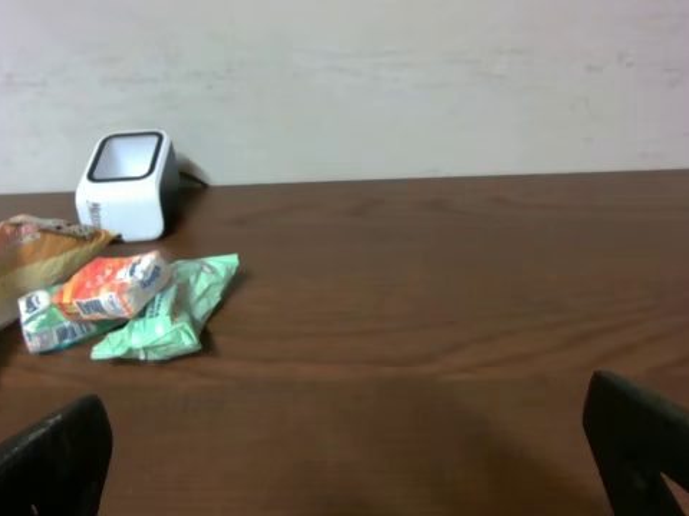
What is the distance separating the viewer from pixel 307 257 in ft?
1.49

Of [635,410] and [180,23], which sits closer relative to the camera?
[635,410]

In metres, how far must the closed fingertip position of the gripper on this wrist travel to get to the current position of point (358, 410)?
0.21

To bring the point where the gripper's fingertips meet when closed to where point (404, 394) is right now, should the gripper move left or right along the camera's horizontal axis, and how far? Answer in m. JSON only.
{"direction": "right", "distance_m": 0.041}

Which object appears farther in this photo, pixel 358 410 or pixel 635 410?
pixel 358 410

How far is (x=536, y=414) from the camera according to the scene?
0.28 m

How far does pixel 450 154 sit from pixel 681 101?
27.3 centimetres

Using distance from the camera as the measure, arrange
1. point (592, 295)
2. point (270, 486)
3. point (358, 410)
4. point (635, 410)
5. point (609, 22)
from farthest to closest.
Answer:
point (609, 22)
point (592, 295)
point (358, 410)
point (270, 486)
point (635, 410)

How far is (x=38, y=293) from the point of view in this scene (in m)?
0.36

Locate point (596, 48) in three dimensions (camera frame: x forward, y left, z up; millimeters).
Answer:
(522, -282, 236)

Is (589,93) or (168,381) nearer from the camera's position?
(168,381)

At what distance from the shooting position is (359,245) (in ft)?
1.53

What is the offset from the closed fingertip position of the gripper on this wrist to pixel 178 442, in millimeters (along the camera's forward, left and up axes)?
(184, 98, -77)

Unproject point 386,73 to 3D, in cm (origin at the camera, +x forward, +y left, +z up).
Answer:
(53.8, -4.9, 21.3)

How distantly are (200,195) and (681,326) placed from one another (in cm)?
51.2

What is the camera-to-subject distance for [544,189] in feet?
1.83

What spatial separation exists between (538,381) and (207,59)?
47.7cm

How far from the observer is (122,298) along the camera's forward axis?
313 mm

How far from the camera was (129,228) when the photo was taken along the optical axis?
18.92 inches

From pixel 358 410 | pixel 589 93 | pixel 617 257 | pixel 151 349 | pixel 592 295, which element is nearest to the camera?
pixel 358 410

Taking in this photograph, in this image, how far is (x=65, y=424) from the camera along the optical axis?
80 mm

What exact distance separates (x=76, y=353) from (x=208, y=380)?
0.376ft

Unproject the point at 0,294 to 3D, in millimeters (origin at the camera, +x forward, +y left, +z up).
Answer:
(359, 272, -29)

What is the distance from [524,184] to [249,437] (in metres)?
0.45

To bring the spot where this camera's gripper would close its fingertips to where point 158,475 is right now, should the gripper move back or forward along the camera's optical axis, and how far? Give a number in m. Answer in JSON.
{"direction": "forward", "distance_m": 0.166}

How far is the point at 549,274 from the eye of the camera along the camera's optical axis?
1.349 ft
